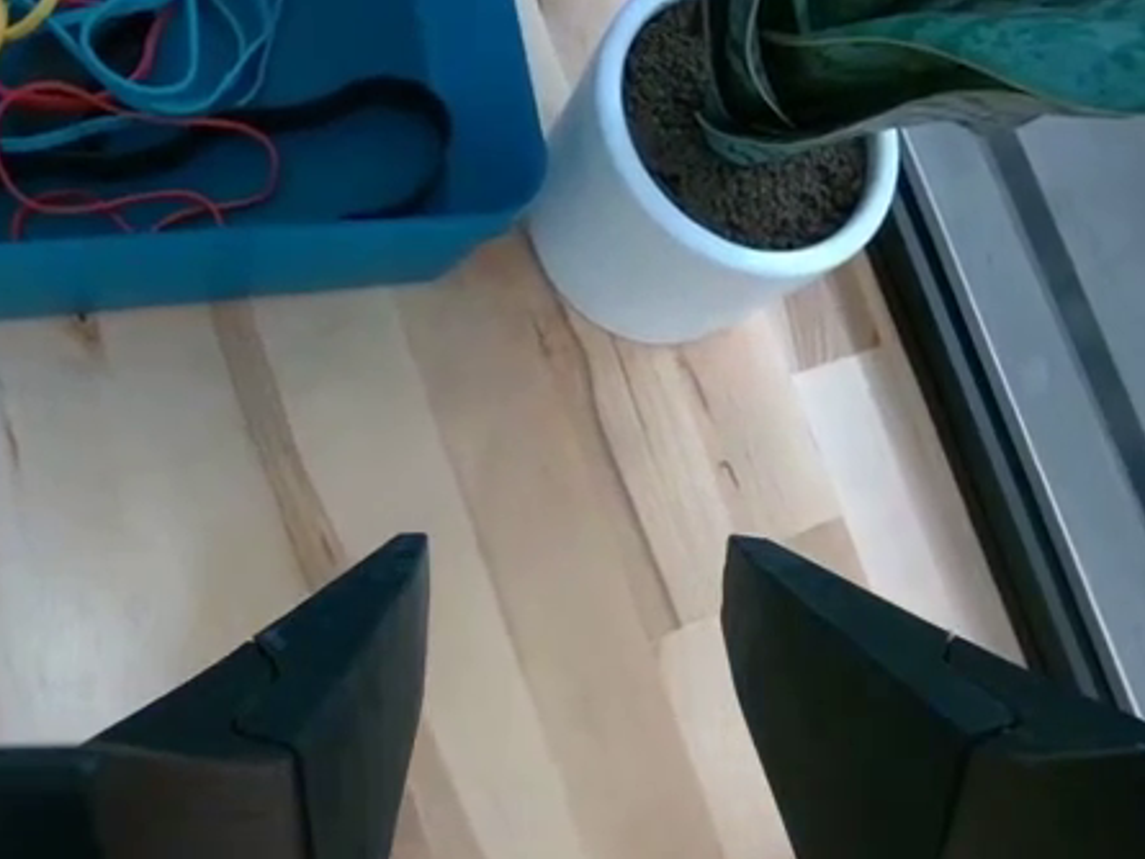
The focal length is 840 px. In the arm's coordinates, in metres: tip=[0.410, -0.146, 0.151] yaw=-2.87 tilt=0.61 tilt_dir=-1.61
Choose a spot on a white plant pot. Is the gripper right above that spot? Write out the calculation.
White plant pot: pixel (662, 281)
Going straight down, the gripper lands at: (438, 608)
Offset right in the picture: about 0.057 m
Offset up in the picture: about 0.093 m
Picture right, in the arm's axes = (cos(yaw), sin(yaw)) = (cos(-2.87), sin(-2.87)) = (-0.963, -0.268)
Picture up, in the arm's axes = (-sin(yaw), cos(yaw)) = (0.268, -0.963)
Move = offset right * picture right + offset up * picture up = 0.057 * (-0.963, -0.268) + 0.093 * (0.268, -0.963) = (-0.030, -0.105) m
Target = tip + move = (0.410, -0.146) + (-0.030, -0.105) = (0.380, -0.251) m
Distance to move = sqrt((-0.030)^2 + (-0.105)^2) = 0.109 m
Lined up (within 0.02 m)? 0.109 >= 0.02, so no
